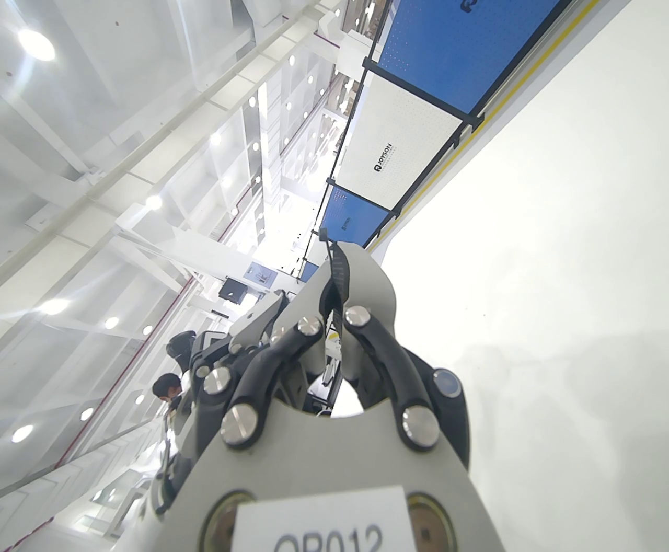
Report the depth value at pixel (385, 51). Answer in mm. 1848 mm.
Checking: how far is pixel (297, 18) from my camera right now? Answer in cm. 741.6 cm.
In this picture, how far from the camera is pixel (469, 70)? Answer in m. 1.808 m.
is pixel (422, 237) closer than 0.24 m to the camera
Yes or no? No.
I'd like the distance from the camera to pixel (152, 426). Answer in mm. 7374 mm.
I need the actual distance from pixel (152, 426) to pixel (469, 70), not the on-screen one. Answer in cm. 1104.9 cm.
